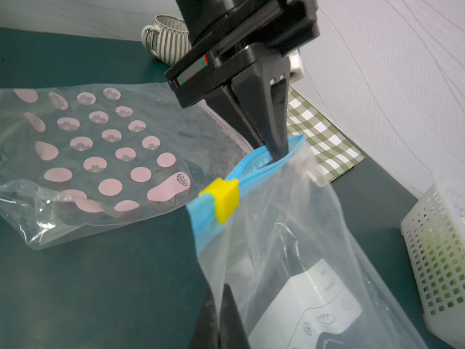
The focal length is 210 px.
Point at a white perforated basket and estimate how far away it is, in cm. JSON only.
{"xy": [451, 314], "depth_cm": 27.1}
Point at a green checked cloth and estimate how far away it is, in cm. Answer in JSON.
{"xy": [336, 152], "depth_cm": 50.2}
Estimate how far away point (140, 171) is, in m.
0.288
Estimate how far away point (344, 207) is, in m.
0.401
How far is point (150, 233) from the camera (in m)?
0.243
